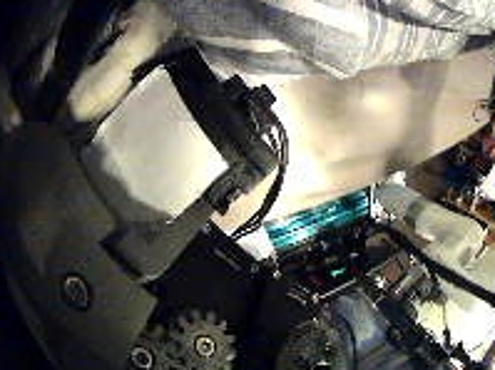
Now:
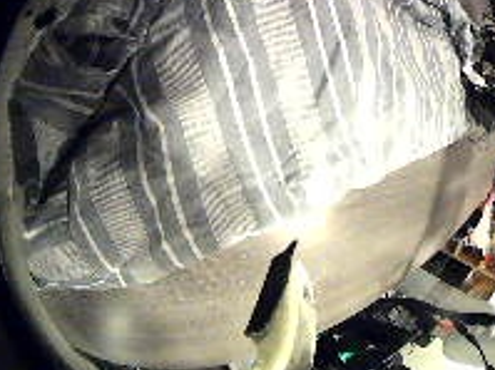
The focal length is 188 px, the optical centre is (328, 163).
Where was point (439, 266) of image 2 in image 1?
hidden
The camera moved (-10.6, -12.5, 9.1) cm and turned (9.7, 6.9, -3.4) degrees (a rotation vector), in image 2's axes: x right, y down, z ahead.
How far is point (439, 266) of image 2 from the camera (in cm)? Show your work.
In image 1: hidden, so can't triangulate
Estimated depth: about 183.1 cm
